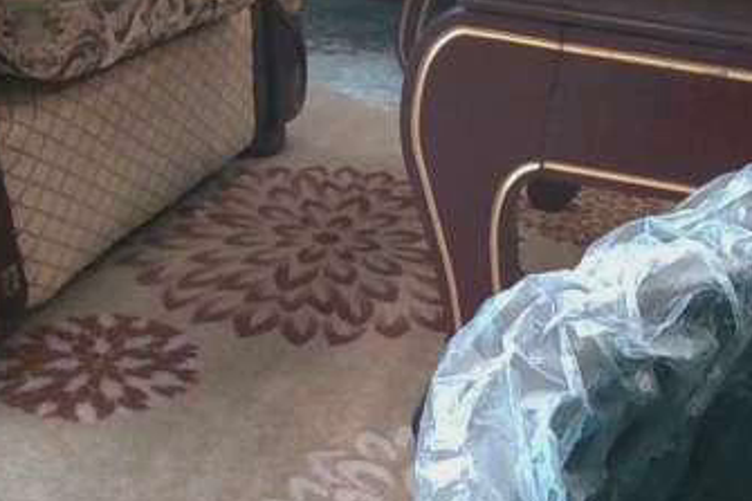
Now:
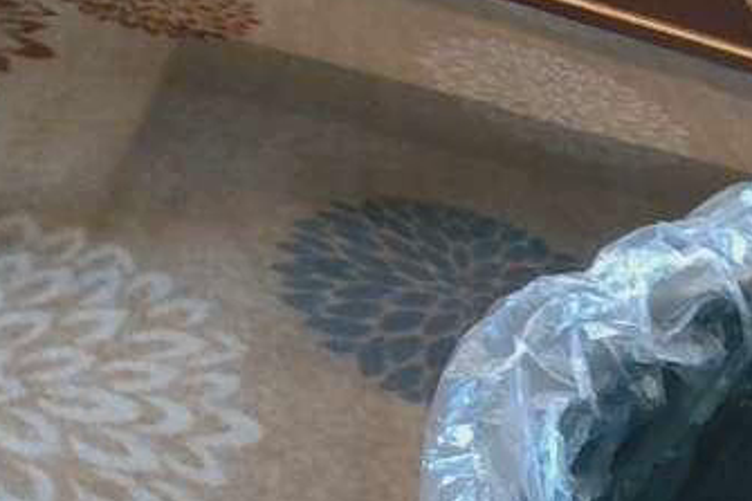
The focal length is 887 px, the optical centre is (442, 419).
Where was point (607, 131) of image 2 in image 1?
out of view
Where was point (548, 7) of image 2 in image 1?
out of view
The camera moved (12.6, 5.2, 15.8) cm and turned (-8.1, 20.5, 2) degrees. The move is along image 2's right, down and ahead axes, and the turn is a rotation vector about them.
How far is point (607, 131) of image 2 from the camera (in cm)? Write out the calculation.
In image 1: out of view, so can't triangulate
Estimated depth: about 138.7 cm
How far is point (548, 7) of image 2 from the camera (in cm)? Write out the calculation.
In image 1: out of view, so can't triangulate
Estimated depth: about 61.3 cm
